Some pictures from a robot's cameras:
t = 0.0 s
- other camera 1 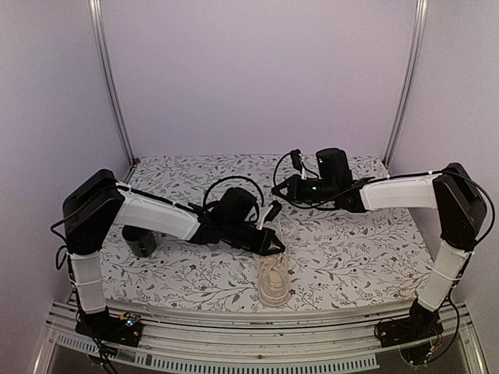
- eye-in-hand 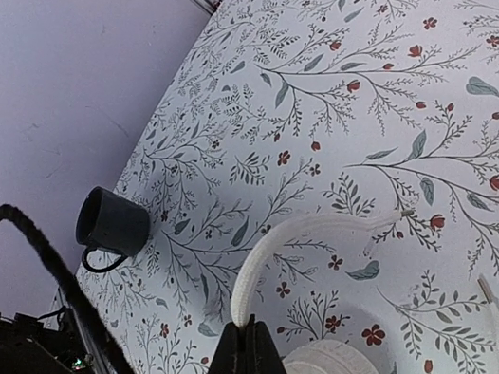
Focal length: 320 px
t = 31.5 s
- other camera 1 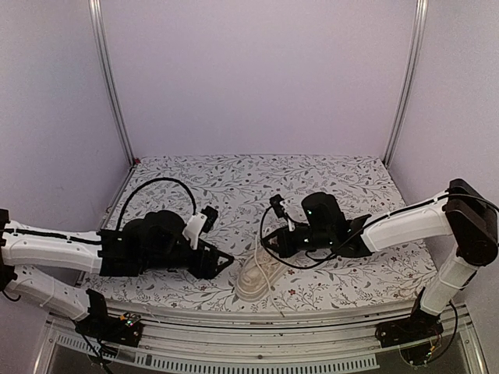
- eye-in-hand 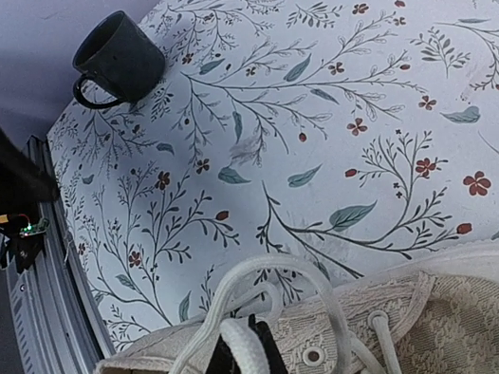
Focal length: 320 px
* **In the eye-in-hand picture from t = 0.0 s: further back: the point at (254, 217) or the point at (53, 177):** the point at (53, 177)
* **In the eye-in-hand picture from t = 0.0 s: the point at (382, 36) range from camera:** 30.4 centimeters
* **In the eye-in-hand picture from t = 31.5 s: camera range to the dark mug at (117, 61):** 32.3 centimeters
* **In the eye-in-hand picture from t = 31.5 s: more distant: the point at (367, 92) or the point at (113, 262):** the point at (113, 262)
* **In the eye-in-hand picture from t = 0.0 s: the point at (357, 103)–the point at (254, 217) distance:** 15.5 centimeters
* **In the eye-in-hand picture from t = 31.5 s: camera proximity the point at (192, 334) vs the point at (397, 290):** the point at (397, 290)
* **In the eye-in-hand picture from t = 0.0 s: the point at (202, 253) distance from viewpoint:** 36.8 centimeters
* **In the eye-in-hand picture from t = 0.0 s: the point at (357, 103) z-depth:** 29.6 centimeters
